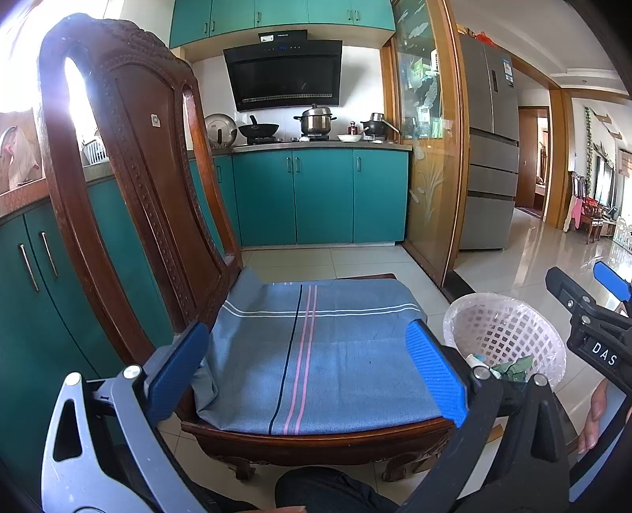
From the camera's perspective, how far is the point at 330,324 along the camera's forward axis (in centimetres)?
46.3

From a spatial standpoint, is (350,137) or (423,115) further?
(350,137)

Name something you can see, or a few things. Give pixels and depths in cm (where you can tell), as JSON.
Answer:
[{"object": "white lattice waste basket", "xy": [508, 332]}, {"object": "carved wooden chair", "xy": [130, 157], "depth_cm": 24.0}, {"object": "blue striped cloth", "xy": [316, 354], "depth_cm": 39.4}]

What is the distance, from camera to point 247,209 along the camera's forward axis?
5.667ft

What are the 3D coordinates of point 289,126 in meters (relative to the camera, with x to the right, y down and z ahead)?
(-0.144, -1.100, 1.887)

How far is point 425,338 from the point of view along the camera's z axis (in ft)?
0.30

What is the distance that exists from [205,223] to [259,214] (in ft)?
4.39

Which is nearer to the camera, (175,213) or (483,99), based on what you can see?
(175,213)

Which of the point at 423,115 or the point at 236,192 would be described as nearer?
the point at 423,115

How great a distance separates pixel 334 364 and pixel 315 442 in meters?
0.14

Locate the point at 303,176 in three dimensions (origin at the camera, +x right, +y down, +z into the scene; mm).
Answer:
(-21, -541, 1638)

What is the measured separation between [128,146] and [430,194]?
5.117 feet

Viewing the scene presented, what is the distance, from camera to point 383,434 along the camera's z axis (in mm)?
245

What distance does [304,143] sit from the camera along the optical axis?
153.7cm

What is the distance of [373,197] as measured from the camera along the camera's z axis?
1.70 m

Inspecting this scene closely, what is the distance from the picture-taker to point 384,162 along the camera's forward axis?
159.5 cm

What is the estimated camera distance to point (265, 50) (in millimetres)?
1338

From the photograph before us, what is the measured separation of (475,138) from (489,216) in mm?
647
